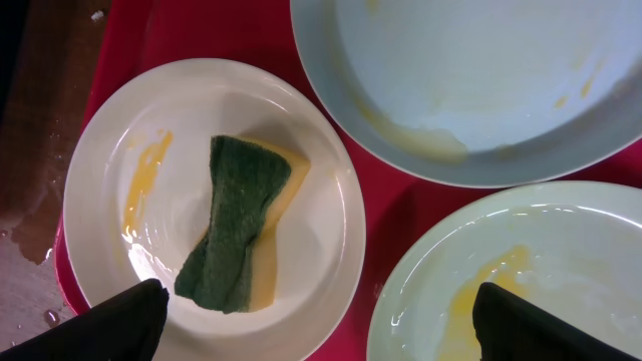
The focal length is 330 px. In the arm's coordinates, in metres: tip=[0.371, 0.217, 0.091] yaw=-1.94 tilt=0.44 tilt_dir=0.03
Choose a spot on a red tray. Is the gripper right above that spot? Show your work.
Red tray: pixel (162, 31)
Spot straight below the gripper: (347, 237)
Offset right in the picture ≈ -0.122 m
Offset up in the picture ≈ 0.127 m
Picture right, in the arm's axes = (cos(yaw), sin(yaw)) = (cos(-1.94), sin(-1.94)) = (-0.361, -0.933)
Picture up, in the arm's axes = (-sin(yaw), cos(yaw)) = (0.933, -0.361)
Move = offset right * picture right + offset up * picture up = -0.122 * (-0.361, -0.933) + 0.127 * (0.933, -0.361) = (0.163, 0.068) m
Goal = tip + move = (0.371, 0.217) + (0.163, 0.068) = (0.534, 0.285) m
Length of the move = sqrt(0.163^2 + 0.068^2) = 0.177 m
Lined up (within 0.02 m)? 0.177 >= 0.02, so no
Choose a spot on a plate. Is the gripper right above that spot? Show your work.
Plate: pixel (199, 98)
Spot straight below the gripper: (347, 237)
Offset right in the picture ≈ -0.094 m
Offset up in the picture ≈ 0.082 m
Picture right, in the arm's axes = (cos(yaw), sin(yaw)) = (cos(-1.94), sin(-1.94)) = (-0.361, -0.933)
Picture up, in the arm's axes = (-sin(yaw), cos(yaw)) = (0.933, -0.361)
Move = offset right * picture right + offset up * picture up = -0.094 * (-0.361, -0.933) + 0.082 * (0.933, -0.361) = (0.110, 0.058) m
Goal = tip + move = (0.371, 0.217) + (0.110, 0.058) = (0.481, 0.275) m
Length of the move = sqrt(0.110^2 + 0.058^2) = 0.124 m
Lined up (within 0.02 m)? 0.124 >= 0.02, so no
